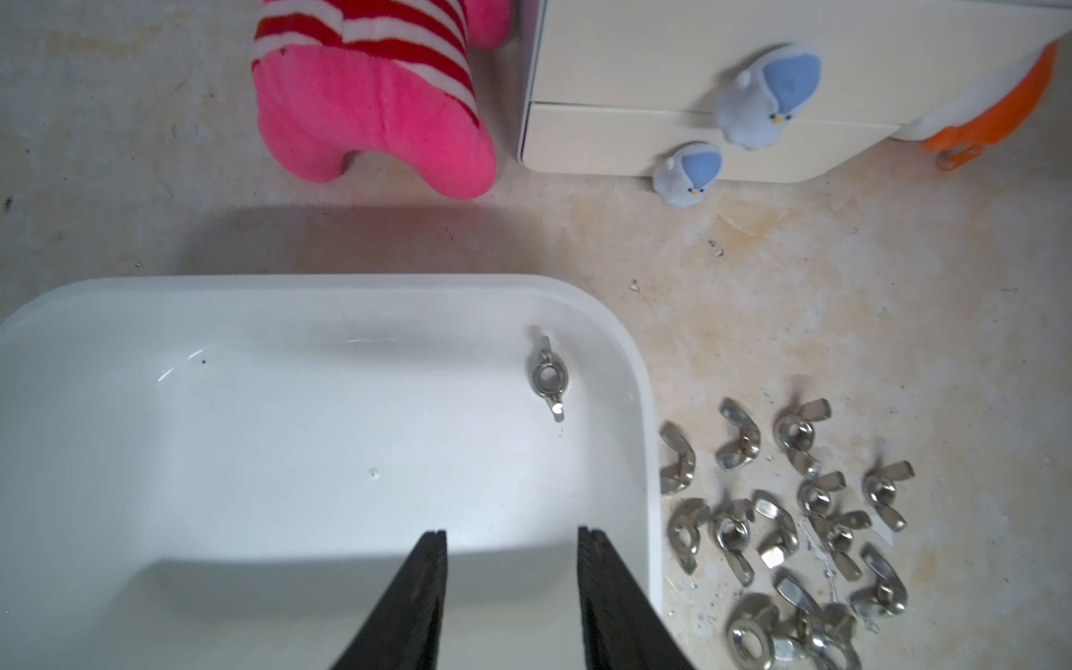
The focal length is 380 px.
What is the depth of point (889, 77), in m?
0.141
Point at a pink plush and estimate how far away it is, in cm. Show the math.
Location: (363, 80)
Edge pixels: (254, 80), (474, 98)
Size in the image = sqrt((474 - 254)**2 + (98 - 80)**2) = 221 px
Real size ~ 8.5 cm
Depth = focal length * real size / size in the image = 380 * 8.5 / 221 = 14.6 cm
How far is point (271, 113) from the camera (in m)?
0.153
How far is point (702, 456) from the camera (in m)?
0.208
